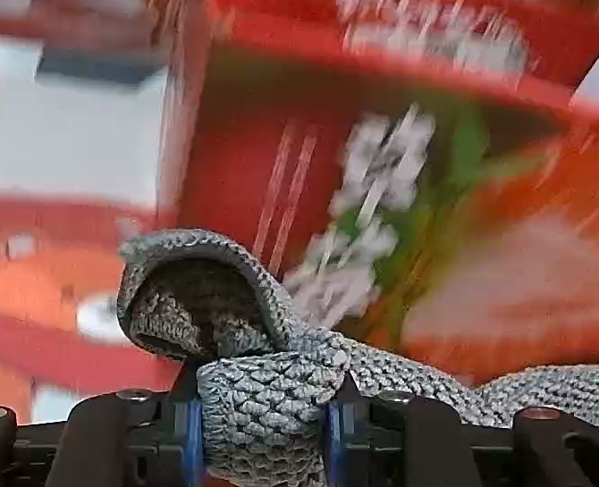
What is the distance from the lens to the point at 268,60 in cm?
17.9

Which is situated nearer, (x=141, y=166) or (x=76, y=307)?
(x=76, y=307)

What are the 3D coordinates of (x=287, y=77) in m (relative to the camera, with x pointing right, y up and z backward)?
(-0.003, 0.046, -0.183)

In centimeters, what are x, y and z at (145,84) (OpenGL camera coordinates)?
(-10.8, 11.1, -45.1)

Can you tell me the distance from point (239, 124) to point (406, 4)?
24.4 centimetres

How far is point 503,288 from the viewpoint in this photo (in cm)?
23.8

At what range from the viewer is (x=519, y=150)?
20.7 centimetres

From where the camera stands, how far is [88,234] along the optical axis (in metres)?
0.289

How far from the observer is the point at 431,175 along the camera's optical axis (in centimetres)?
20.7

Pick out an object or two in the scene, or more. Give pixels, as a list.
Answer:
- grey knitted cloth [542,392]

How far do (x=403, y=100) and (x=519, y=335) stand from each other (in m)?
0.115

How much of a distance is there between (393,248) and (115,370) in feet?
0.348

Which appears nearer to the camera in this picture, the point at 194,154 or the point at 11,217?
the point at 194,154

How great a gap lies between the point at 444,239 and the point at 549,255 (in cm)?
4.4

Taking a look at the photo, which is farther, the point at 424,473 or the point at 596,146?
the point at 596,146

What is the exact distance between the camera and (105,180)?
1.087ft

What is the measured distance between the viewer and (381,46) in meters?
0.401

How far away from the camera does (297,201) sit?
20.6 centimetres
